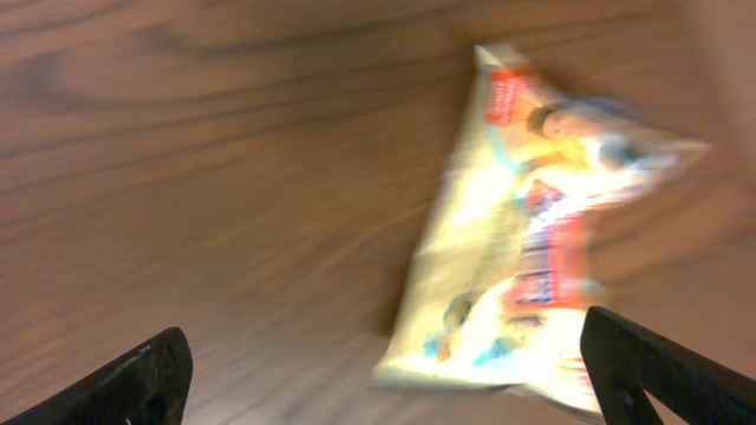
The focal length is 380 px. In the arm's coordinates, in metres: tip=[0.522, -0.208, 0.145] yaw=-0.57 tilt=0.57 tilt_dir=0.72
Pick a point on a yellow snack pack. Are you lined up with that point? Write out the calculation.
Yellow snack pack: at (558, 158)
Going straight down, the gripper lands at: (333, 293)
Offset right in the picture ≈ 0.149 m
Offset up in the picture ≈ 0.090 m
Picture right, in the arm's axes = (cos(yaw), sin(yaw)) = (cos(-0.57), sin(-0.57)) = (0.842, -0.540)
Picture up, in the arm's axes = (-sin(yaw), cos(yaw)) = (0.540, 0.842)
Move = offset right · picture right + offset up · picture up = 0.149 · (0.842, -0.540) + 0.090 · (0.540, 0.842) = (0.174, -0.005) m
New position = tip + move = (0.522, -0.208) + (0.174, -0.005) = (0.696, -0.213) m
Length of the move = √(0.174² + (-0.005)²) = 0.174 m
Lined up (within 0.02 m)? 0.174 ≥ 0.02, so no
